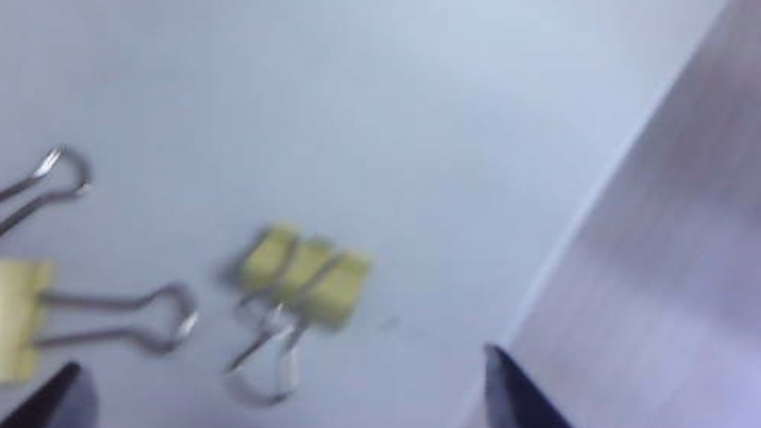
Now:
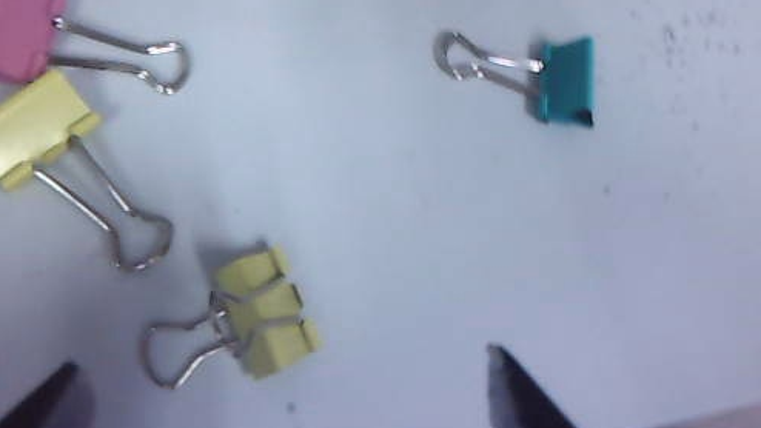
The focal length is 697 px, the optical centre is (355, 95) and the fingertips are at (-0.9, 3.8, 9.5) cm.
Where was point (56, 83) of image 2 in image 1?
out of view
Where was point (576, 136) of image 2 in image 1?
out of view
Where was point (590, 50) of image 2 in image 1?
out of view
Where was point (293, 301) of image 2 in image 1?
[320, 250]
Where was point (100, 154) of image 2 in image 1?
[74, 287]
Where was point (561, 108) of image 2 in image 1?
out of view
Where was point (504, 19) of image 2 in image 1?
out of view
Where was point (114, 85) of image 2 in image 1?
[35, 225]
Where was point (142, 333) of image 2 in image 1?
[228, 379]
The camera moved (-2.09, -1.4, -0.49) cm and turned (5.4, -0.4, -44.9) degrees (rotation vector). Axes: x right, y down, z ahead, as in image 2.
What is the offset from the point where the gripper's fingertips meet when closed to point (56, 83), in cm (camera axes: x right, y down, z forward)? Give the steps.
Match in image 1: out of view, so can't triangulate
Estimated depth ~ 15.9 cm
Right of the camera = (x - centre x) * depth / focal length = (56 - 355) * 15.9 / 697 = -6.8 cm
Down from the camera = (y - centre y) * depth / focal length = (83 - 95) * 15.9 / 697 = -0.3 cm
From the fingertips = (right, down, depth) - fingertips = (-6.8, -0.3, 15.9) - (-0.9, 3.8, 9.5) = (-5.9, -4.1, 6.4) cm
Is that point where the fingertips would close? no
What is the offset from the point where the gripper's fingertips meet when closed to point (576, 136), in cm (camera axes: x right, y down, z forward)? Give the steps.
Match in image 1: out of view, so can't triangulate
Estimated depth ~ 20.9 cm
Right of the camera = (x - centre x) * depth / focal length = (576 - 355) * 20.9 / 697 = 6.6 cm
Down from the camera = (y - centre y) * depth / focal length = (136 - 95) * 20.9 / 697 = 1.2 cm
From the fingertips = (right, down, depth) - fingertips = (6.6, 1.2, 20.9) - (-0.9, 3.8, 9.5) = (7.5, -2.6, 11.4) cm
Is that point where the fingertips would close? no
